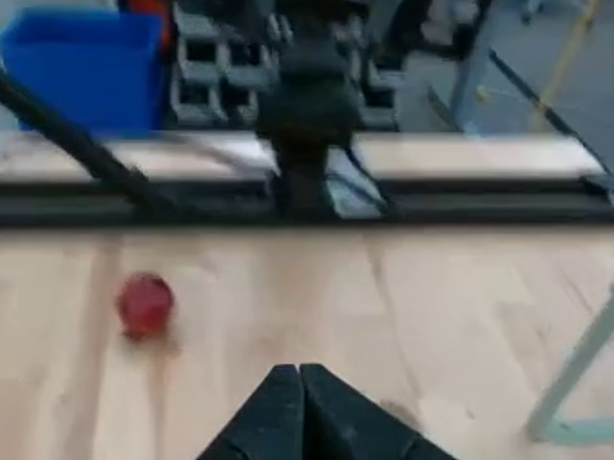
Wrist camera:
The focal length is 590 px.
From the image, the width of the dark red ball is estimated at 1.7 inches.
